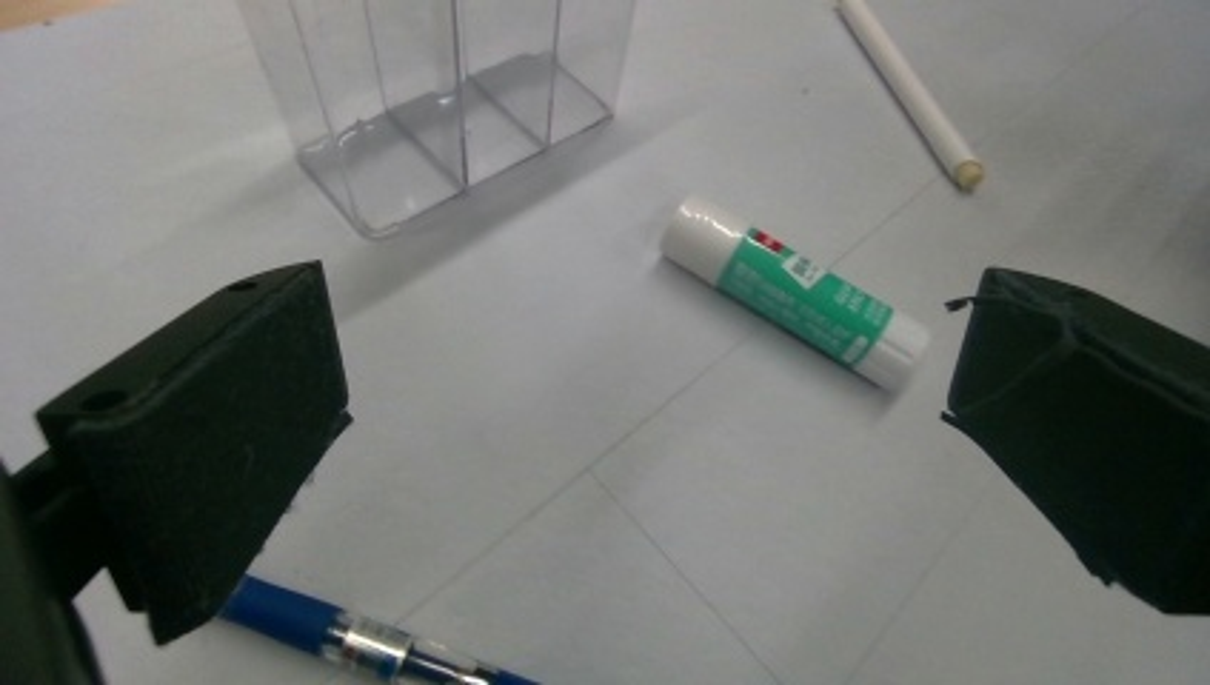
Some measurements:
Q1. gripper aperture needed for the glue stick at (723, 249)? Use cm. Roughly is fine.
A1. I'd say 2 cm.

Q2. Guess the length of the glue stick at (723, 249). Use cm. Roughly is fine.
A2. It's about 9 cm long.

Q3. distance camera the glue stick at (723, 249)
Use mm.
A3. Depth: 219 mm.

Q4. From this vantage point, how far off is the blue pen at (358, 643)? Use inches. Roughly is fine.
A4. The camera is 6 in from the blue pen at (358, 643).

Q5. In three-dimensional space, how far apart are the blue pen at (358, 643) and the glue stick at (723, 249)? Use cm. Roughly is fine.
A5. Around 16 cm, point to point.

